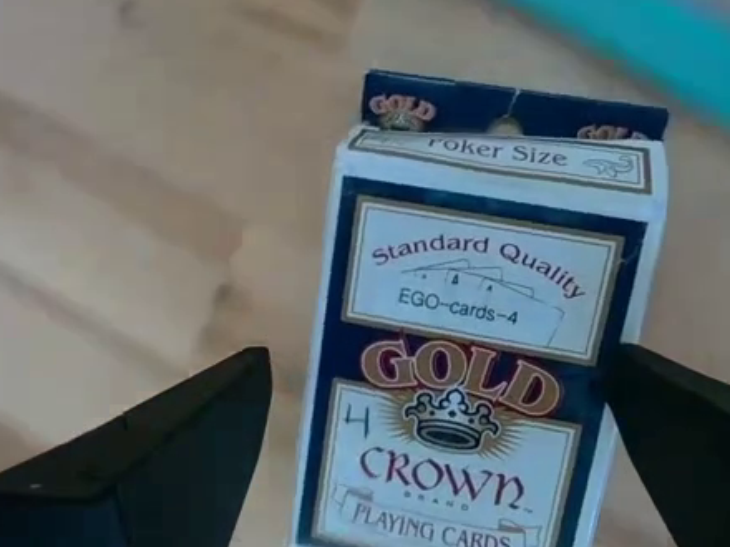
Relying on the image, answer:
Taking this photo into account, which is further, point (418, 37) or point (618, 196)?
point (418, 37)

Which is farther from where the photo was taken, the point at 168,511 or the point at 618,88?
the point at 618,88

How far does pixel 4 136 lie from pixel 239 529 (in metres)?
0.11

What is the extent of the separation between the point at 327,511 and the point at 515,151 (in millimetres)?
82

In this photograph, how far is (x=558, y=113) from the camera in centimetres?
10.5

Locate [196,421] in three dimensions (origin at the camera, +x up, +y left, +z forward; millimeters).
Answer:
(-20, 23, 75)

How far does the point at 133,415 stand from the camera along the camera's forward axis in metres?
0.07

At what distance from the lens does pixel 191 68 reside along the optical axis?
122 mm

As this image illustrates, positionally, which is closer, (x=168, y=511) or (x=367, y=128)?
(x=168, y=511)

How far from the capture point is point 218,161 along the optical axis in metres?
0.12

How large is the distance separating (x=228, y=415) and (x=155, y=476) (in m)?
0.02

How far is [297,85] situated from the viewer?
0.12 m

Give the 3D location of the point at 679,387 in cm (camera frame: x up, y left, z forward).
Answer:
(-1.8, -5.0, 8.2)

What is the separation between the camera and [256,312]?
0.13 meters

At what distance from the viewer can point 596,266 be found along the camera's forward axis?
92mm

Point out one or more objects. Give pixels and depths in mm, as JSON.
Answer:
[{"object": "card box", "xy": [476, 393], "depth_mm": 101}]

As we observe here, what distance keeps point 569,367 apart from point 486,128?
50mm

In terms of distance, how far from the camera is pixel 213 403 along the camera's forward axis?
0.08 m
